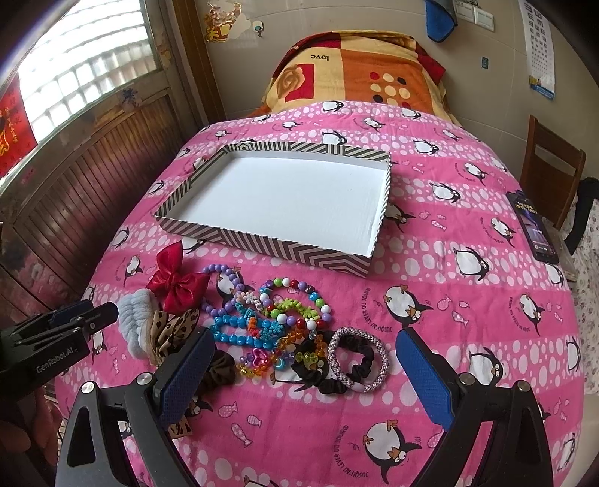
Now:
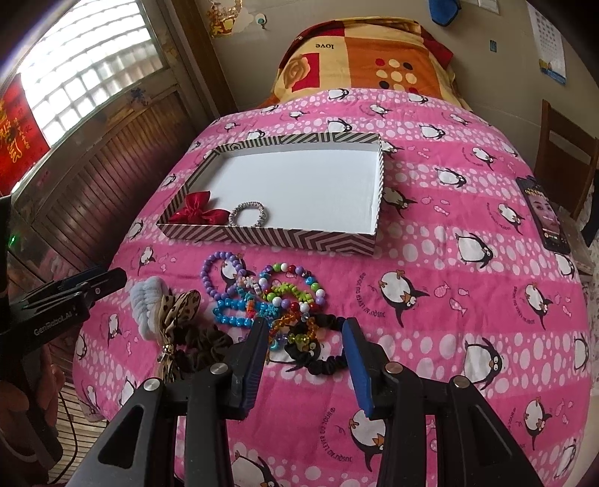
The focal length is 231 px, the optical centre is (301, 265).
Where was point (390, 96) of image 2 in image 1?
[384, 110]
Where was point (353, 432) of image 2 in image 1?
[368, 448]
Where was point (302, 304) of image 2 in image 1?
[309, 321]
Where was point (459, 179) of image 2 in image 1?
[453, 194]
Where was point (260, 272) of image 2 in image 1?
[259, 287]
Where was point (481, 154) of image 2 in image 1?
[473, 169]
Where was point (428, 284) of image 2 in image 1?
[431, 298]
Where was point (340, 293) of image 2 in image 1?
[346, 309]
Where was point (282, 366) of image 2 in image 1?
[289, 386]
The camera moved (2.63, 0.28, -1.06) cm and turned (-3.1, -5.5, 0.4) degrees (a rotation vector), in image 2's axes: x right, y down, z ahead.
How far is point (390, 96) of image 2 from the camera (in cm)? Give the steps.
In image 1: (384, 110)
Lens distortion: too large to triangulate
Estimated depth ≈ 40.3 cm
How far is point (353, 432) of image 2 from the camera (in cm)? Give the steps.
In image 1: (368, 448)
Lens distortion: too large to triangulate
Estimated depth ≈ 15.6 cm
